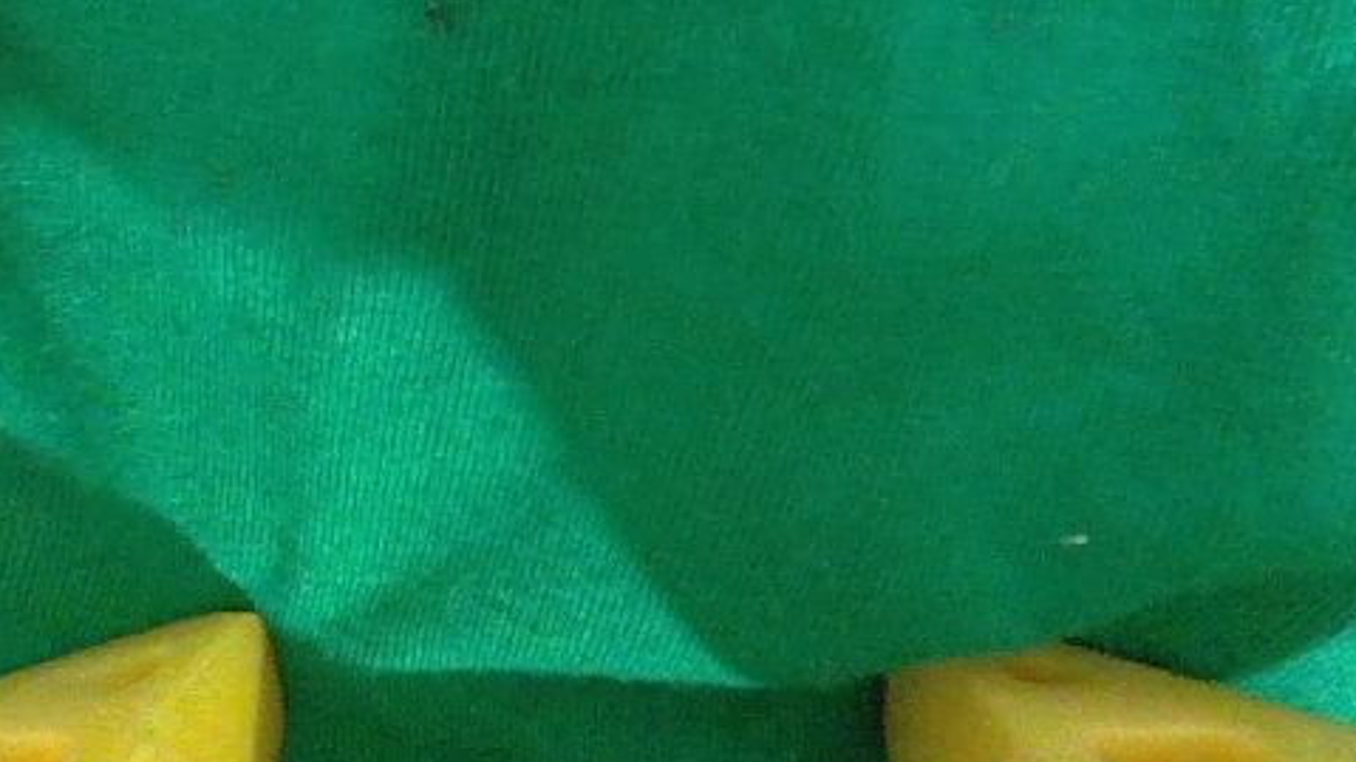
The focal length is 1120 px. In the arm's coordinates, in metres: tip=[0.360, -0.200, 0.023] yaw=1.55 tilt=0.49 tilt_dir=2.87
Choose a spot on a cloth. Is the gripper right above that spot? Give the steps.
Cloth: pixel (661, 157)
Where the gripper would land: (576, 674)
Gap right in the image ≈ 0.003 m
Gap up in the image ≈ 0.040 m
Image right, in the arm's axes = (cos(yaw), sin(yaw)) = (cos(1.55), sin(1.55)) = (0.021, 1.000)
Image up, in the arm's axes = (-sin(yaw), cos(yaw)) = (-1.000, 0.021)
Move = gap right × image right + gap up × image up = 0.003 × (0.021, 1.000) + 0.040 × (-1.000, 0.021) = (-0.040, 0.004) m
Target = tip + move = (0.360, -0.200) + (-0.040, 0.004) = (0.320, -0.196) m
Distance to move = √((-0.040)² + 0.004²) = 0.040 m
Lined up (within 0.02 m)? 0.040 ≥ 0.02, so no
